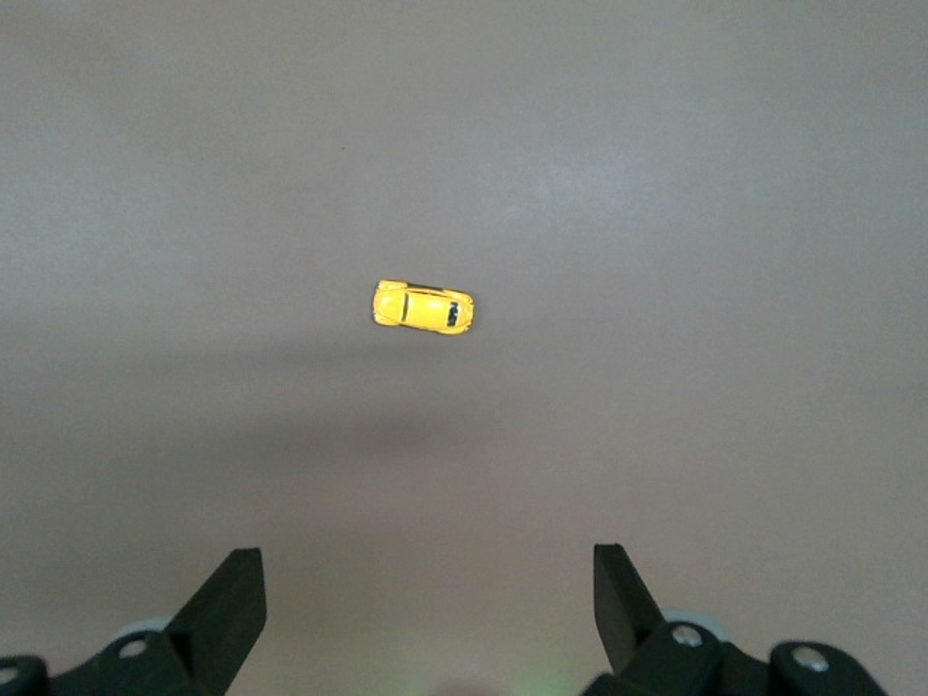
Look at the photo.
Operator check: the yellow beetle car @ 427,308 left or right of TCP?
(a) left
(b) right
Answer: (a) left
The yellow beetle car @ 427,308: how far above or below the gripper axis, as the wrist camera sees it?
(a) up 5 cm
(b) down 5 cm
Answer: (a) up 5 cm
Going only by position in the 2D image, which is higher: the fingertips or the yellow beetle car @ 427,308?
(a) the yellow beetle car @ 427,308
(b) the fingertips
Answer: (a) the yellow beetle car @ 427,308
